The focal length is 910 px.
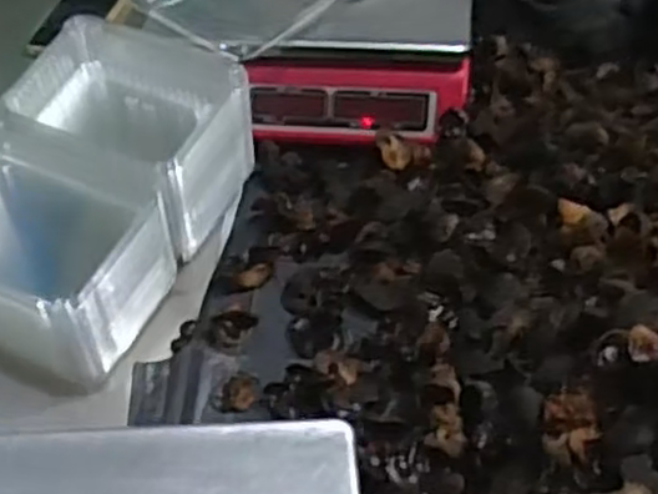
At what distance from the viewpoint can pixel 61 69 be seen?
761mm

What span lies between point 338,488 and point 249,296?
257mm

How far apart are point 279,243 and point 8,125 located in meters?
0.242

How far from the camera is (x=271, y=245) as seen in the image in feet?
2.505

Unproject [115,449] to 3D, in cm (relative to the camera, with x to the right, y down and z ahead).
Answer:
(-12.4, 11.7, 51.4)

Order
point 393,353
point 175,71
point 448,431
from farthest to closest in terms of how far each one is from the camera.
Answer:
point 175,71
point 393,353
point 448,431

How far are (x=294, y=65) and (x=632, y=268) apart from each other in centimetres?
34.8

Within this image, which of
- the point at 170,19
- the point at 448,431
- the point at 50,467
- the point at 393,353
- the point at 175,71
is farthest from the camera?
the point at 170,19

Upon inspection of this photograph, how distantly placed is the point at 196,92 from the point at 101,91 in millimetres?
86

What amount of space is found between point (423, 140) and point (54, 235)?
0.327 metres

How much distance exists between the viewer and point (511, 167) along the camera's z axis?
0.788 metres

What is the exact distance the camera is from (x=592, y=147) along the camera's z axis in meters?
0.742

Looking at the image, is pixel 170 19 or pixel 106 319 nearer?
pixel 106 319

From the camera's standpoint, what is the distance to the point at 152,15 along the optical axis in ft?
2.719

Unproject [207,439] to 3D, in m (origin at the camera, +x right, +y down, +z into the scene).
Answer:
(-0.071, 0.113, 0.524)

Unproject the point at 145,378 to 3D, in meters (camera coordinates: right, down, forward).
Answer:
(-0.141, 0.101, 0.683)

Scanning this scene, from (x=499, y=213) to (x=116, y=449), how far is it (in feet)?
1.169

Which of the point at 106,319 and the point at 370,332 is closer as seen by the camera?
the point at 106,319

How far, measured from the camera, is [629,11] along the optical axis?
3.171 ft

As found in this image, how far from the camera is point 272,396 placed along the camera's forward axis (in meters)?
0.657

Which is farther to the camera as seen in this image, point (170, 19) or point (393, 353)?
point (170, 19)

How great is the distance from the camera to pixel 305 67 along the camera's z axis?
0.814 m

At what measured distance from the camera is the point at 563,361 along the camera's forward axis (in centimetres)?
61.7
